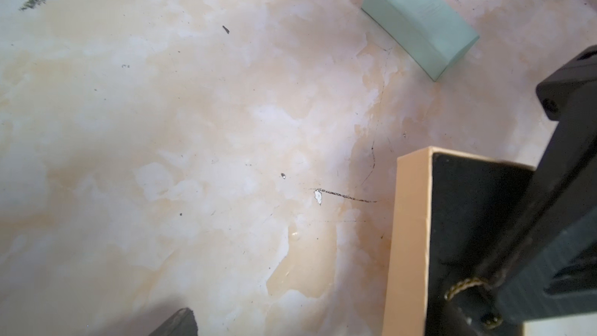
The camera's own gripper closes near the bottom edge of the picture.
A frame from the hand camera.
**how far sideways is the tan box @ [407, 257] from the tool tip
Use cm. Round it.**
4 cm to the right, approximately.

**What planar move lines the claw up with the mint-green box @ [419, 20], no forward motion? Use cm. Round it.**
Move 7 cm to the right and 10 cm up to align with the mint-green box @ [419, 20].

**Based on the hand-eye camera, up or down to aim at the tan box @ [407, 257]?**
Direction: up.

**Tool tip moves 40 cm along its heading. Still short of the mint-green box @ [419, 20] afterwards?**
No

